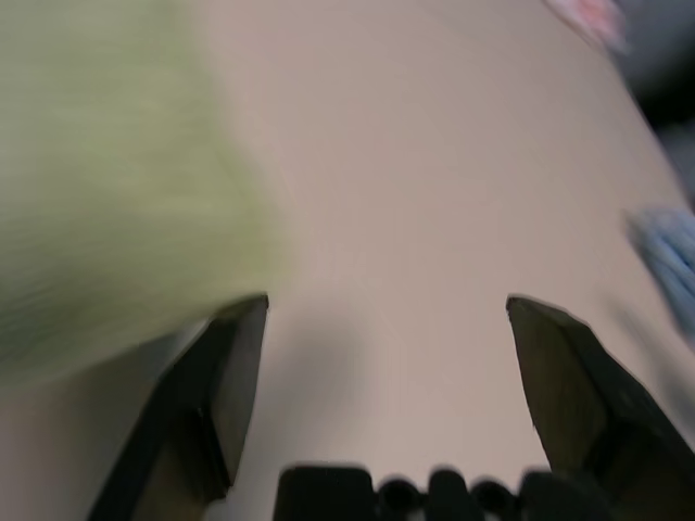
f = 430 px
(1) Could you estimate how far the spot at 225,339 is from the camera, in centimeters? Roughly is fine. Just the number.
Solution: 10
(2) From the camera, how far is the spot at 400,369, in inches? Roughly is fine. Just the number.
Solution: 8
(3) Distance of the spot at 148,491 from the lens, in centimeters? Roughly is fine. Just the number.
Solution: 6
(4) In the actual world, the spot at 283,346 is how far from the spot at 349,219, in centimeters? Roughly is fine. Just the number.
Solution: 8
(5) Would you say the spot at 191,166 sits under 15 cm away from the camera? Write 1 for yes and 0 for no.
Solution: 0
